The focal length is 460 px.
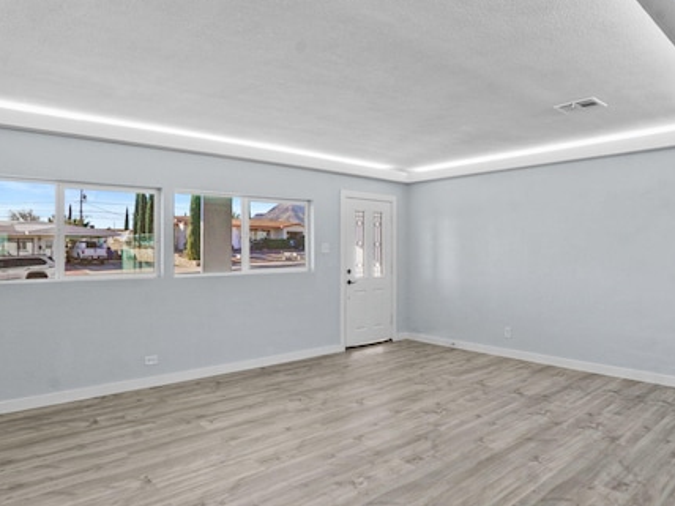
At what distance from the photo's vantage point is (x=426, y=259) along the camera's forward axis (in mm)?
7247

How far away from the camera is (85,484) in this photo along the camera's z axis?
2.72m

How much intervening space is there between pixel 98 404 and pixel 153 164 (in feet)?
7.90

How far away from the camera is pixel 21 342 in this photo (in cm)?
397

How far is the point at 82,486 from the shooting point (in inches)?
106

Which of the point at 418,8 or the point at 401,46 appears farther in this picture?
the point at 401,46

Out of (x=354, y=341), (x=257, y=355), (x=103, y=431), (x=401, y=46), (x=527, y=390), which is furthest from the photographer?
(x=354, y=341)

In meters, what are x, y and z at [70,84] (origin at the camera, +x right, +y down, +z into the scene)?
(-1.96, -1.23, 3.35)

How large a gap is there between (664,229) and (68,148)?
19.8 feet

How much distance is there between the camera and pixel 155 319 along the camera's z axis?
4.76 m

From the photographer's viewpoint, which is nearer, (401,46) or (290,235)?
(401,46)

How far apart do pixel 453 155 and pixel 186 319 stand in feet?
12.8

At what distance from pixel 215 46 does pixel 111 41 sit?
597 millimetres

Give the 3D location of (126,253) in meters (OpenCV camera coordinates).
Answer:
(-2.19, 0.00, 4.71)

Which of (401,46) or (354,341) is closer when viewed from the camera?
(401,46)

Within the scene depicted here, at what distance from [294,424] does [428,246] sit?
421 cm

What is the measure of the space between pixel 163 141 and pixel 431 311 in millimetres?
4565

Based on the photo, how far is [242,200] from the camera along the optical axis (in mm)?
5573

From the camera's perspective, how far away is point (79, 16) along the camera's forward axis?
240 cm

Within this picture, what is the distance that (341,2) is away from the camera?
229 cm

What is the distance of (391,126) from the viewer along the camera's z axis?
182 inches

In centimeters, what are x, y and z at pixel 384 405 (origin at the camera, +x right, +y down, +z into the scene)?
(42, 140, 419)

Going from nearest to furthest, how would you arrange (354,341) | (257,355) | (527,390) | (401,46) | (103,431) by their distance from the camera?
(401,46), (103,431), (527,390), (257,355), (354,341)
